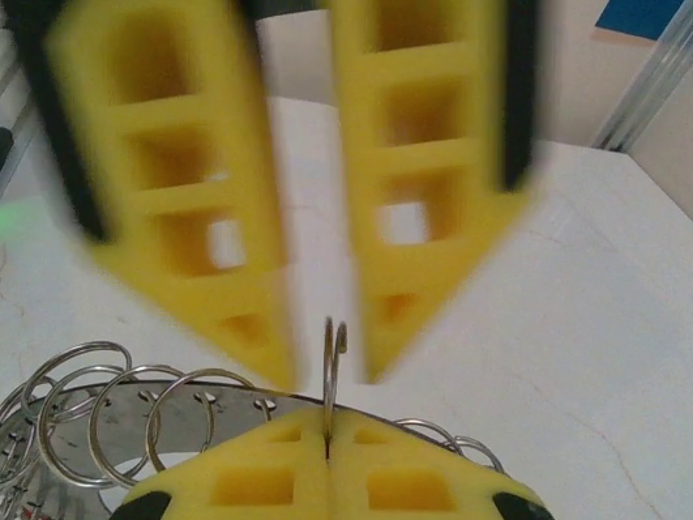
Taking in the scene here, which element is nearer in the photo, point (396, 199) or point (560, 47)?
point (396, 199)

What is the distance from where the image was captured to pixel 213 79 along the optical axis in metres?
0.061

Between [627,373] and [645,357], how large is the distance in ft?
0.108

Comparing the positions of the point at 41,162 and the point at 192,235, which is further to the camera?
the point at 41,162

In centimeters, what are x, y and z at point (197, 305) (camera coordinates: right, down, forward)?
(-2.1, 0.6, 7.3)

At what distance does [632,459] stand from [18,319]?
0.390 meters

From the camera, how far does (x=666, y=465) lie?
1.129ft

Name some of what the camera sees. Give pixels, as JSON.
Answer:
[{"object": "grey metal disc", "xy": [167, 427]}]

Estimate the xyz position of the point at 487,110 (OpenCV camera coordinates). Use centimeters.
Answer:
(1.7, -1.9, 6.4)

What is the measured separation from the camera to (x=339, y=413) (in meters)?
0.088

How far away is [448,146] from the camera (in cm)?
6.6

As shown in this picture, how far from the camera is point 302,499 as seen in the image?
0.063 metres

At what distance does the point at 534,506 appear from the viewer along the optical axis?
6.3 centimetres

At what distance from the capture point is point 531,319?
1.350 ft

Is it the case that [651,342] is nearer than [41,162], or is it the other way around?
[41,162]

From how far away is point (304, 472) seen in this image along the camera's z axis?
6.9 cm

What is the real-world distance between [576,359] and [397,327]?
36.2cm

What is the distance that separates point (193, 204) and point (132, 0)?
0.025 meters
